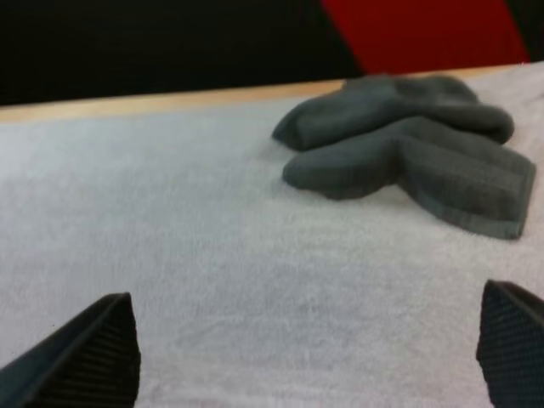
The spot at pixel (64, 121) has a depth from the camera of 833 mm.
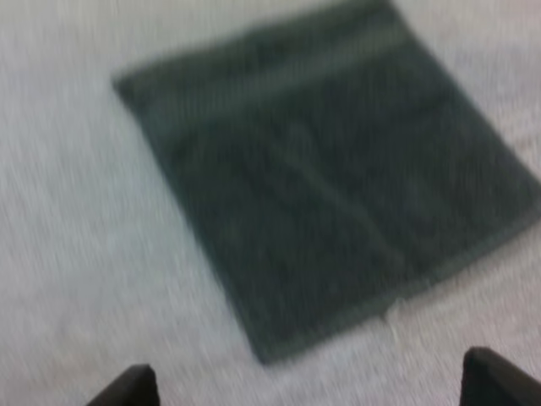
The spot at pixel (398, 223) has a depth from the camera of 381 mm.
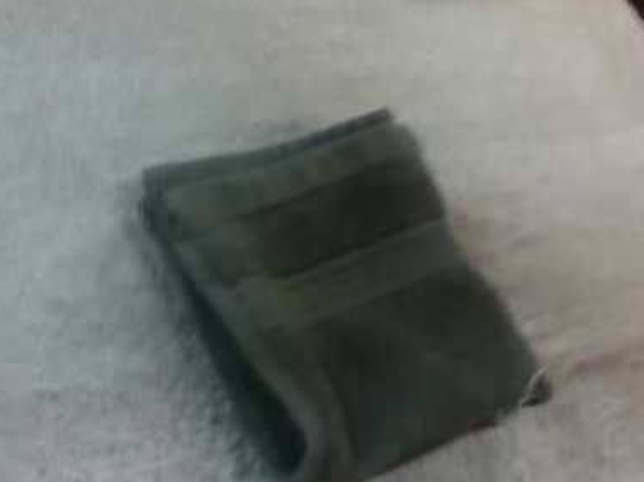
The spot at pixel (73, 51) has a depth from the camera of 370 mm.
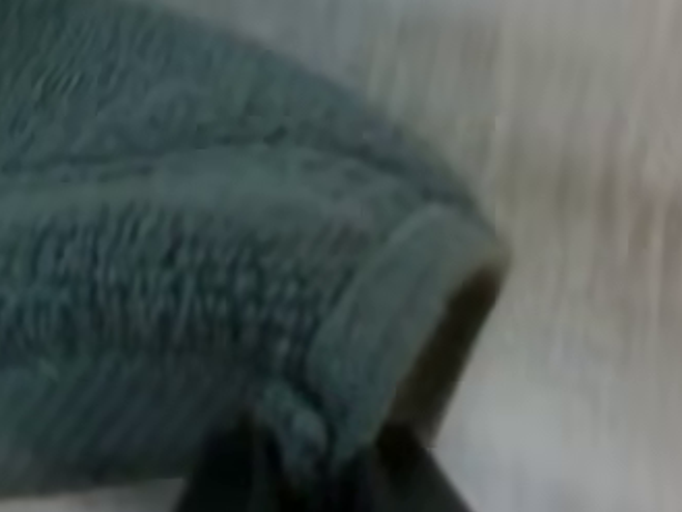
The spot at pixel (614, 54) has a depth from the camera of 313 mm.
